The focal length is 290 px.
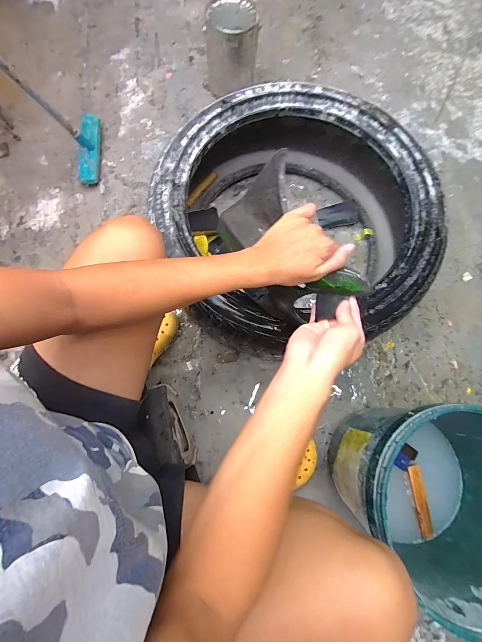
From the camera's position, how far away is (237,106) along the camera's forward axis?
695 mm

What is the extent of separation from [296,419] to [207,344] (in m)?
0.54

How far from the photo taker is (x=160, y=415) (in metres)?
0.54

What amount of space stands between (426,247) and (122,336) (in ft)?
2.05

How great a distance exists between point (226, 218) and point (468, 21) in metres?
1.56

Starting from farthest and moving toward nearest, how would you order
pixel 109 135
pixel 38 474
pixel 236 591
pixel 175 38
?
pixel 175 38
pixel 109 135
pixel 236 591
pixel 38 474

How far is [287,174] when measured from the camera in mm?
929

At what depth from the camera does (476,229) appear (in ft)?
3.05

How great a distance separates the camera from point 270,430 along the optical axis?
0.948 ft

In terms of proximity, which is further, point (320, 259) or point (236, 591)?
point (320, 259)

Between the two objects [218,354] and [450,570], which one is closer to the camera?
[450,570]

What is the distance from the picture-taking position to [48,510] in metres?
0.17

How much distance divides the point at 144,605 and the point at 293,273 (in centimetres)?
32.2

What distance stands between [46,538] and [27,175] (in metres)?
1.13

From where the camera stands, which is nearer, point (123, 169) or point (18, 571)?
point (18, 571)

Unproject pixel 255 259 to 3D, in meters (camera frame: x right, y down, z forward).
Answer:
(0.018, -0.076, 0.358)

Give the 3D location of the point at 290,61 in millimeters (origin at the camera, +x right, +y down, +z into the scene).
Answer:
(186, -981, 1076)

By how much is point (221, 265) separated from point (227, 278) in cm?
1.7

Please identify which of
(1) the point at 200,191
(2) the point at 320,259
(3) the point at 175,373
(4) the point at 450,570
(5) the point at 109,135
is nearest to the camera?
(2) the point at 320,259

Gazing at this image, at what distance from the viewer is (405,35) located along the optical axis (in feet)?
3.68

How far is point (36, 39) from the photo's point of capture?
1057 mm

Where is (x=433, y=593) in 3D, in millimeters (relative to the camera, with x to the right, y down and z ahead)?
(302, 430, 472)

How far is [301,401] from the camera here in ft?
0.96
